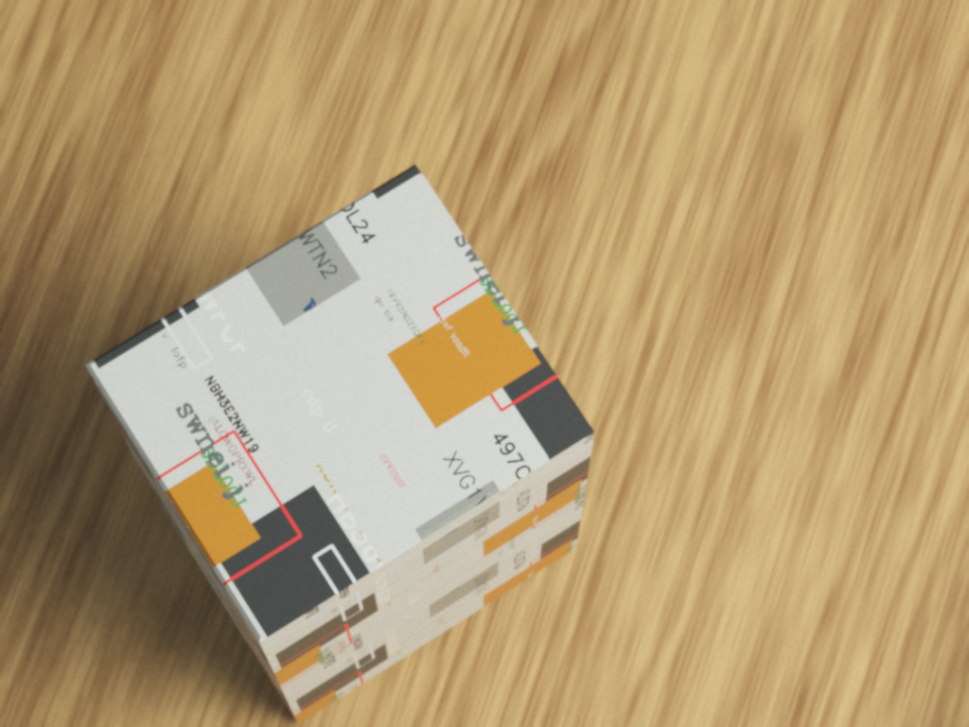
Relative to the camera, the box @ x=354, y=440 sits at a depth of 594 millimetres.
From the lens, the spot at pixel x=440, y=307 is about 601 millimetres away.
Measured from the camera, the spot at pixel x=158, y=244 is 736 millimetres away.
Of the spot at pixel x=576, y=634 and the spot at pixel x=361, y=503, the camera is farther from the spot at pixel x=576, y=634.
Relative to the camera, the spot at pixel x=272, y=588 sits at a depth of 586 millimetres.
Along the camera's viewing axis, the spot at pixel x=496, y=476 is 592 millimetres out.
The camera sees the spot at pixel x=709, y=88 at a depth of 746 millimetres.
